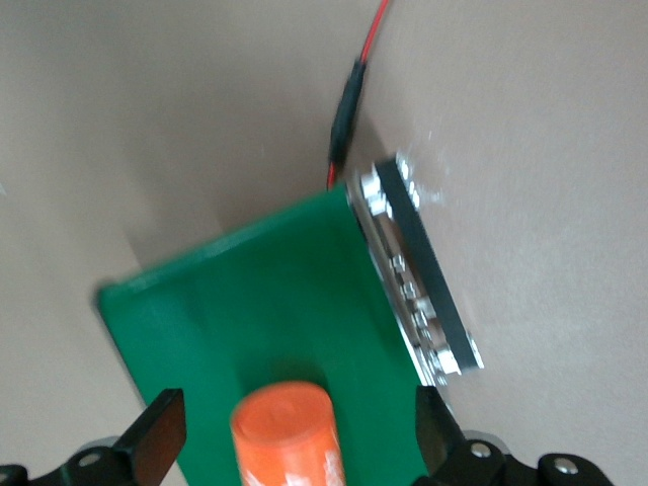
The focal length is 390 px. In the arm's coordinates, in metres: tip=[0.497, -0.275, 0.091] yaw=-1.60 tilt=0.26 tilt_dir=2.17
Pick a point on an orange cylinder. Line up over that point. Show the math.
Orange cylinder: at (286, 431)
Where the gripper would land: (319, 358)
Offset right in the picture ≈ -0.008 m
Offset up in the picture ≈ -0.018 m
Picture right, in the arm's axes = (cos(yaw), sin(yaw)) = (cos(-1.60), sin(-1.60)) = (-0.029, -1.000)
Picture up, in the arm's axes = (-sin(yaw), cos(yaw)) = (1.000, -0.029)
Move = offset right × picture right + offset up × picture up = -0.008 × (-0.029, -1.000) + (-0.018) × (1.000, -0.029) = (-0.018, 0.009) m
Goal = tip + move = (0.497, -0.275) + (-0.018, 0.009) = (0.479, -0.266) m
Length of the move = √((-0.018)² + 0.009²) = 0.02012 m
Already lined up (within 0.02 m)? 0.02012 ≥ 0.02, so no
